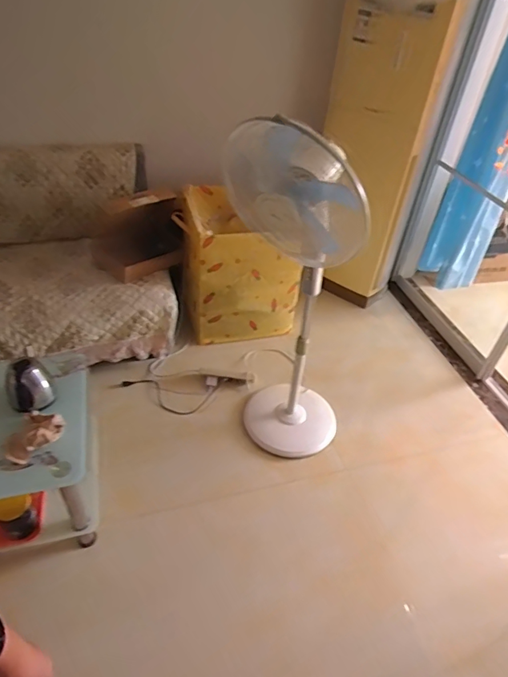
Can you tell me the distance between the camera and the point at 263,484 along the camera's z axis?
5.437 ft

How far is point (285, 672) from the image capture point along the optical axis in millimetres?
1224

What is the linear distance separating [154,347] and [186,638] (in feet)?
3.660

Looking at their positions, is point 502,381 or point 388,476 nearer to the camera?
point 388,476

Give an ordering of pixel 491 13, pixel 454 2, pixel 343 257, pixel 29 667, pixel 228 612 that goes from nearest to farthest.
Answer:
pixel 29 667 < pixel 343 257 < pixel 228 612 < pixel 454 2 < pixel 491 13

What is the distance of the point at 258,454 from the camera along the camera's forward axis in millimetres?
1765

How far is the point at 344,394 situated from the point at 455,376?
561 millimetres

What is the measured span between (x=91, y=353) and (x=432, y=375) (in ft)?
5.170

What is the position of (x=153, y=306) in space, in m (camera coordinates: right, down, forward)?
(-0.415, -0.132, 1.890)

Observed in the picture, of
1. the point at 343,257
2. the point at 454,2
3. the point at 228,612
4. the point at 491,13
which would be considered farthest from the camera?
the point at 491,13

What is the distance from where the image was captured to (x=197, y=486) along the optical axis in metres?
1.615

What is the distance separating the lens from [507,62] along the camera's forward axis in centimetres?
186.2

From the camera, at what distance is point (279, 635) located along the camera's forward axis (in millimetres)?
1289

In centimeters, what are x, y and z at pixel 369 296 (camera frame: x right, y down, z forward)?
(62.6, -22.6, 246.6)

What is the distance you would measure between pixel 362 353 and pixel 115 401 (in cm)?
120.4

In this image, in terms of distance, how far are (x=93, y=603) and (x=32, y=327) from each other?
100.7 centimetres

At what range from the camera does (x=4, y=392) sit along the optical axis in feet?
4.275

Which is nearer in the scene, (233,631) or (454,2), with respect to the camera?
(233,631)

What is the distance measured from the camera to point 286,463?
5.749ft

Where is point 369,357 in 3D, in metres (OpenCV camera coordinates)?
(0.579, 0.097, 2.275)

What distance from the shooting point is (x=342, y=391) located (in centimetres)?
214.4

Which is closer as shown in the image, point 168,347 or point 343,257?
point 343,257

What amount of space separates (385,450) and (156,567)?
3.440 ft
